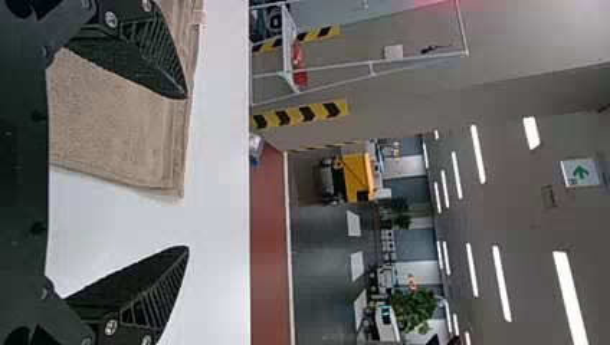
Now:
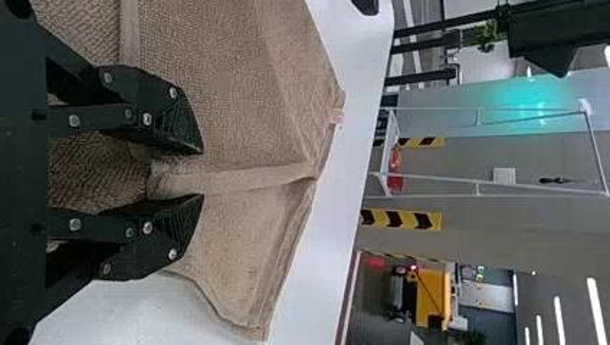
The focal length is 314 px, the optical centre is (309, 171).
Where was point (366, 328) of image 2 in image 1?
[307, 216]
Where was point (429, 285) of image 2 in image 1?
[353, 167]
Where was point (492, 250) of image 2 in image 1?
[393, 122]
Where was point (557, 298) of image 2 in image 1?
[453, 152]
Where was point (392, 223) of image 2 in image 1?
[305, 118]
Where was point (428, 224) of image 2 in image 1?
[336, 111]
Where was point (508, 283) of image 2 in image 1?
[420, 152]
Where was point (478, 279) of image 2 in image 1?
[395, 154]
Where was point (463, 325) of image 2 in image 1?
[388, 194]
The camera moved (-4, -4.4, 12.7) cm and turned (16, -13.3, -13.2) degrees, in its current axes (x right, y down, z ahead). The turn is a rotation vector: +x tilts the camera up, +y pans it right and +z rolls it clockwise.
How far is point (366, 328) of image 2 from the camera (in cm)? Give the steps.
Match in image 1: (307, 216)
Lens distortion: small
With the camera's turn undone = (307, 216) rotated by (-16, 13.3, 13.2) degrees = (361, 321)
Shift in y = 321 − 328 = -7 px, too small to triangulate
Depth ≈ 340.0 cm
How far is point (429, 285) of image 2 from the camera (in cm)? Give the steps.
Match in image 1: (353, 167)
Lens distortion: small
With the camera's turn undone = (353, 167) rotated by (-16, 13.3, 13.2) degrees = (424, 280)
Shift in x = 424 − 429 = -5 px, too small to triangulate
Depth ≈ 409.0 cm
